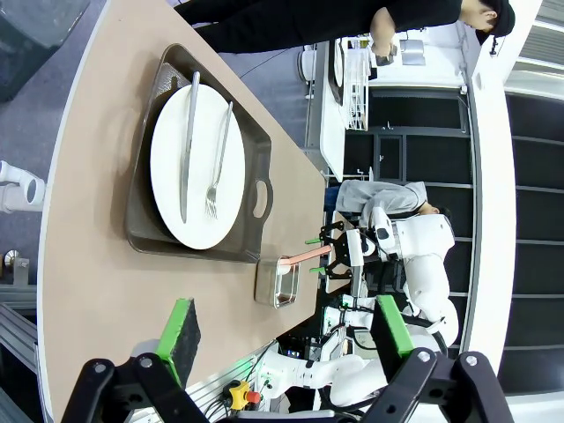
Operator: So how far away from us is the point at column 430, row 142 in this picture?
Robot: About 4.17 m.
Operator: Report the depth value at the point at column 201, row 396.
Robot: About 0.77 m.
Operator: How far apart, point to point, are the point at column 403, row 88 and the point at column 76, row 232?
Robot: Straight line: 4.95 m.
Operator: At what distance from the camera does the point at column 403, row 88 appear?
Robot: 4.35 m or so.
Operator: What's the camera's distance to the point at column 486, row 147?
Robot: 3.64 m, roughly.
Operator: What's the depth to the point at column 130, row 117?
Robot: That's 0.36 m.
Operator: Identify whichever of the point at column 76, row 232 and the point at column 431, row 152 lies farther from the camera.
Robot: The point at column 431, row 152.
